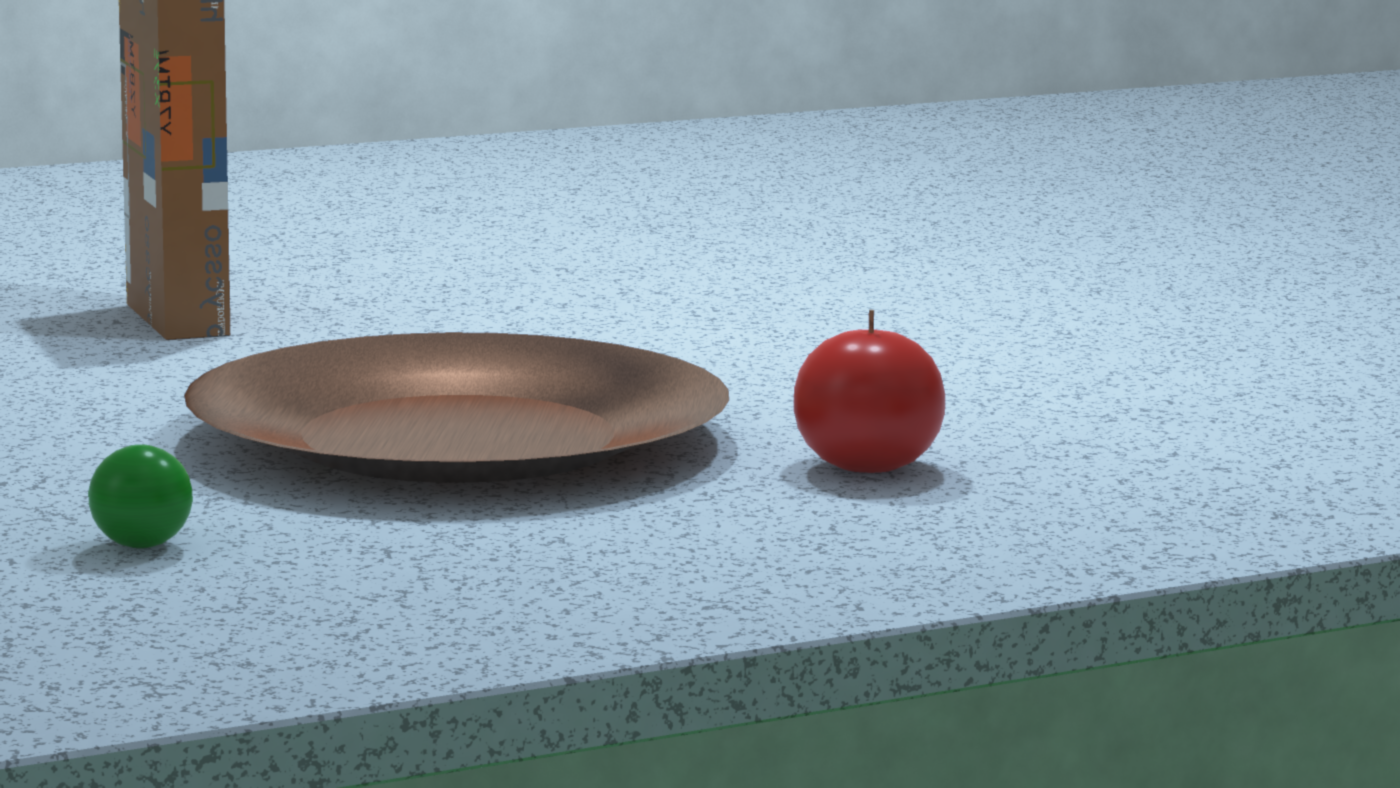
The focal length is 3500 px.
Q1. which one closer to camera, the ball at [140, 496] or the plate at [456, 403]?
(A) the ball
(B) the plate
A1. A

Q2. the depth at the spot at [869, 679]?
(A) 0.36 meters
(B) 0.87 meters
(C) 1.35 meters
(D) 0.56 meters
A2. C

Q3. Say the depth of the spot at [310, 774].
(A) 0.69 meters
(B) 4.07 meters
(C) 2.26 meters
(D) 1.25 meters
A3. D

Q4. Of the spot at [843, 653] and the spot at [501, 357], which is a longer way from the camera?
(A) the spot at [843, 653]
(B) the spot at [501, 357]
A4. B

